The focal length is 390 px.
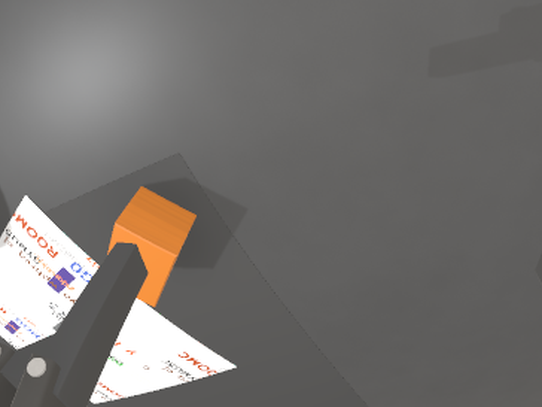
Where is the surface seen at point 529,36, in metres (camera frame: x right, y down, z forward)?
(0.111, -0.070, 0.131)

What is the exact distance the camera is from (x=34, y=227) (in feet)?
0.837

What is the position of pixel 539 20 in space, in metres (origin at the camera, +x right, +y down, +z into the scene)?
(0.114, -0.076, 0.125)

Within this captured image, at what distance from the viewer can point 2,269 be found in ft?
0.996

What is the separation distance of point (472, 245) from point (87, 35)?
0.769ft

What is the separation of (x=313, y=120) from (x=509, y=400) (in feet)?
1.191

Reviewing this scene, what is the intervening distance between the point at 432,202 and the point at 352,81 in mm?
77

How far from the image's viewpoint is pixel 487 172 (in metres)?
0.173

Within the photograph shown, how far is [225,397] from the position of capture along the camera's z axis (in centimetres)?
35.5

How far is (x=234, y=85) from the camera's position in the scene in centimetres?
16.9

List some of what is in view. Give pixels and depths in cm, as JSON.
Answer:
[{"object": "block", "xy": [154, 237], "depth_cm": 19.1}]

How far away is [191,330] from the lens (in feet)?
0.947

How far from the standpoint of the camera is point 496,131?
160mm

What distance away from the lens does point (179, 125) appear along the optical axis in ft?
0.610
